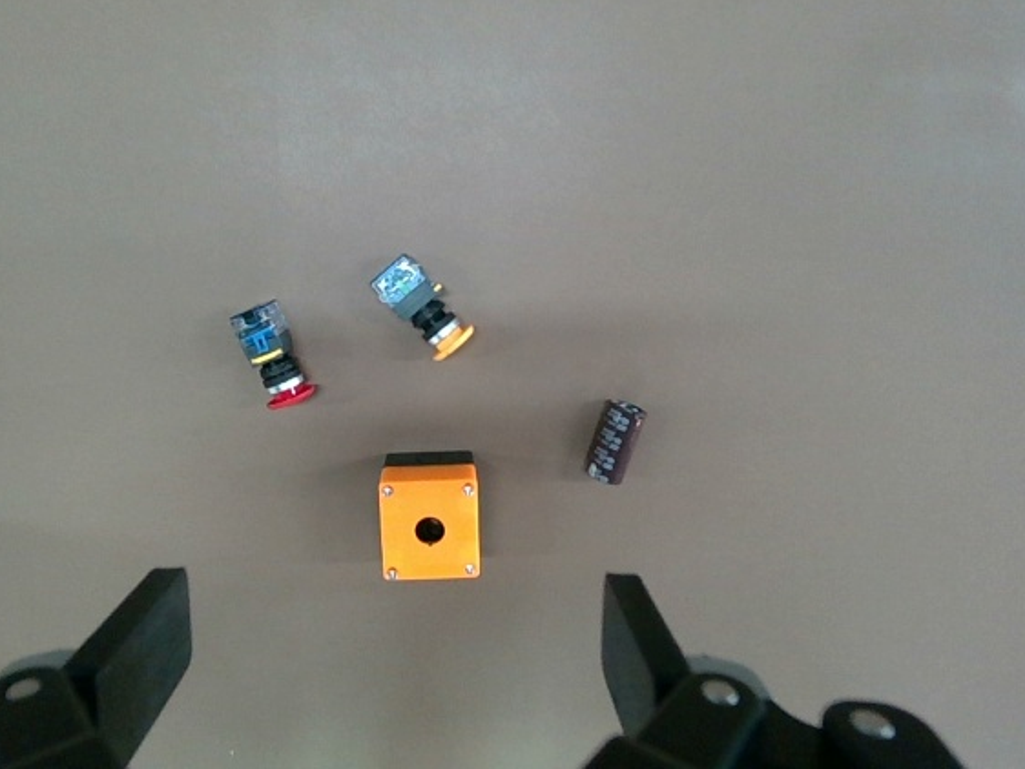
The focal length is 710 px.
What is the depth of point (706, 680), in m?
0.11
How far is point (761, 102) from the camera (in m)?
0.52
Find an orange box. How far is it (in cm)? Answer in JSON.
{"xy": [431, 540], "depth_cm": 52.6}
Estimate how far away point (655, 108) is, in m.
0.52
